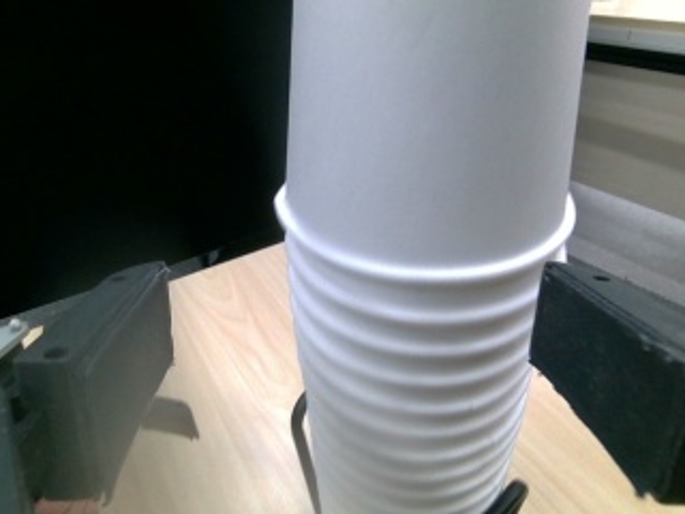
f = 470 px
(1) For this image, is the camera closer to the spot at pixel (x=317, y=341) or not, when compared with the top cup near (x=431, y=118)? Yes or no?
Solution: No.
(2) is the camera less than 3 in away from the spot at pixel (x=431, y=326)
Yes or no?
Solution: No.
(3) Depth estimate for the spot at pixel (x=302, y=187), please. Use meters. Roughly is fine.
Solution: 0.13 m.
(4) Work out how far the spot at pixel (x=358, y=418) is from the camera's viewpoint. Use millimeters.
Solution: 154 mm.
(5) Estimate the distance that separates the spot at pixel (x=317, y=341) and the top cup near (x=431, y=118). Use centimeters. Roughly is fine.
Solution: 8 cm.
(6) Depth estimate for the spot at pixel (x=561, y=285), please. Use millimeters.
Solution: 91 mm.
